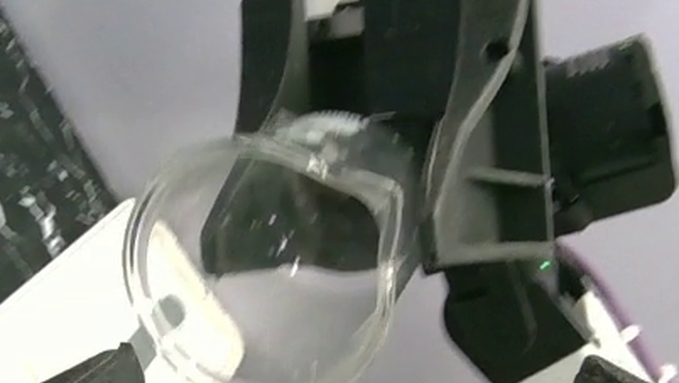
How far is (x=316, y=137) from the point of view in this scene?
0.164 metres

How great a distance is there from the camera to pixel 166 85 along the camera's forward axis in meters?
0.732

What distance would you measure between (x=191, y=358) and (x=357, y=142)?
6.2cm

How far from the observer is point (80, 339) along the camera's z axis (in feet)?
1.942

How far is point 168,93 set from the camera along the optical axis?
0.734 m

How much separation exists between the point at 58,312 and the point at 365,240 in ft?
1.643

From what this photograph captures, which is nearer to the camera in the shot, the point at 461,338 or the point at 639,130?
the point at 639,130

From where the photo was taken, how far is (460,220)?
191 mm

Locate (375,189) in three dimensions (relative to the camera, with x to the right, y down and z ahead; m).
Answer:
(0.008, 0.000, 0.158)

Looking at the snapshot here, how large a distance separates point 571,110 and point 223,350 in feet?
0.697

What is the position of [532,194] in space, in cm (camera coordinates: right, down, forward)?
(6.2, 0.1, 23.2)

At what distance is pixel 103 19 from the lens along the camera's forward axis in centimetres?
72.8

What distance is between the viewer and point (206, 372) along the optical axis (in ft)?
0.472

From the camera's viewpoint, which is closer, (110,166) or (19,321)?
(19,321)

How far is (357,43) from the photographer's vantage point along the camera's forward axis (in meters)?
0.275

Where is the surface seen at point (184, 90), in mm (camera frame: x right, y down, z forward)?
(-149, -96, 729)

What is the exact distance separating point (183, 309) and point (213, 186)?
0.026 meters

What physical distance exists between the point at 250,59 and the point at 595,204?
6.57 inches

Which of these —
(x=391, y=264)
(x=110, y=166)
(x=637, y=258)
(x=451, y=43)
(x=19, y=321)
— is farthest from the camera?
(x=110, y=166)

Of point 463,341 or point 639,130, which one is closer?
point 639,130

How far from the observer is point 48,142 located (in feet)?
2.254

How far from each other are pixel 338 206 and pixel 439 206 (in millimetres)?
29

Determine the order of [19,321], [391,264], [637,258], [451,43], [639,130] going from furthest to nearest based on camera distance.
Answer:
[637,258] > [19,321] > [639,130] > [451,43] > [391,264]
